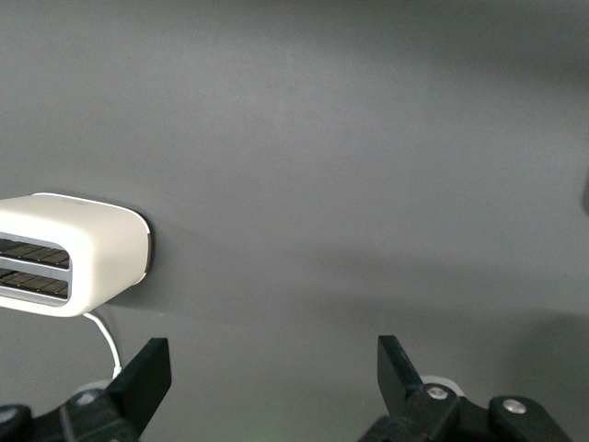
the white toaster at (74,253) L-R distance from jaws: 27 cm left.
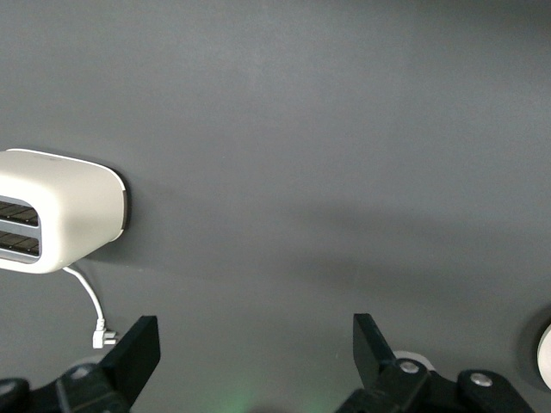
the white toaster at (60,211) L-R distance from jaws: 26 cm left.
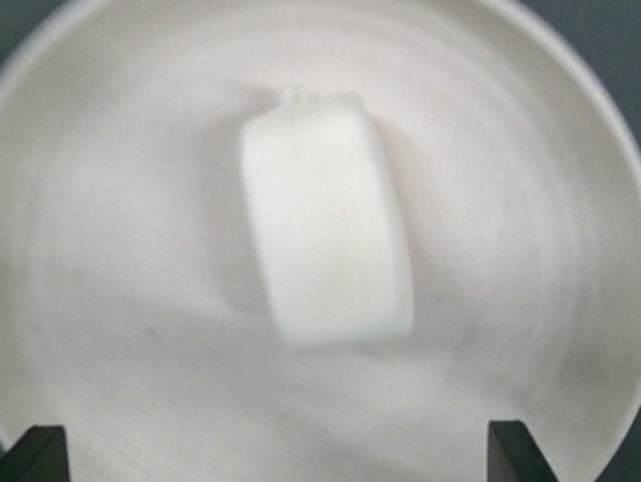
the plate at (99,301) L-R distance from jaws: 6 cm left.
